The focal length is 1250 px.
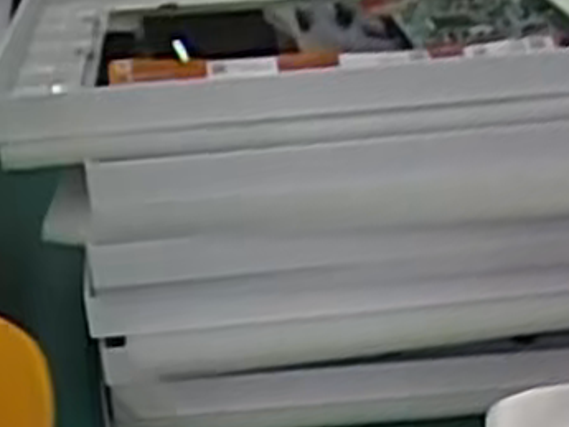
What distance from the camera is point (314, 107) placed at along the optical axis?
488 mm

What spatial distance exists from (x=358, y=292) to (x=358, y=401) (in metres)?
0.063

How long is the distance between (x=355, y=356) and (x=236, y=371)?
53 mm

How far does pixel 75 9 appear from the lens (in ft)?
2.043

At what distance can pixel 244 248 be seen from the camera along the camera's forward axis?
50.6 centimetres

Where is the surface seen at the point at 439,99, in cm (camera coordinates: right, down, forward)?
(6.1, -4.5, 48.9)

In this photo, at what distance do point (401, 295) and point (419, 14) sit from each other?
13.7cm

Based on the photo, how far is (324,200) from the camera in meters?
0.499

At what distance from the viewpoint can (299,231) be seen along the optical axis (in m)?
0.504

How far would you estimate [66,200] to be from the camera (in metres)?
0.496

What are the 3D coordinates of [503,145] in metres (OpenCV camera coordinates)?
(0.087, -0.027, 0.493)

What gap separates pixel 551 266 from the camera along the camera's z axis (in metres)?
0.528

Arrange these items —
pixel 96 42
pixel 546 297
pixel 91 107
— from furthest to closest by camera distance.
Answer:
pixel 96 42, pixel 546 297, pixel 91 107

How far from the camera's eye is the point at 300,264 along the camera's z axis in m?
0.513

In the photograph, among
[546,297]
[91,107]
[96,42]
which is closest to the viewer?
[91,107]

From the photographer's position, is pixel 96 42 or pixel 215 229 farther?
pixel 96 42

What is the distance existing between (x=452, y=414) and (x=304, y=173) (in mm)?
150

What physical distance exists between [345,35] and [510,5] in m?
0.258

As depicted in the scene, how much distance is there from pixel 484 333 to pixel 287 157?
0.127 metres

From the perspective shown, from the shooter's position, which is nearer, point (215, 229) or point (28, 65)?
point (215, 229)

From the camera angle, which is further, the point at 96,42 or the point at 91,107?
the point at 96,42

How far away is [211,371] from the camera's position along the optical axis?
1.774 feet

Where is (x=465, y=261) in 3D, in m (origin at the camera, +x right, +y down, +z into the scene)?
(0.076, 0.020, 0.519)
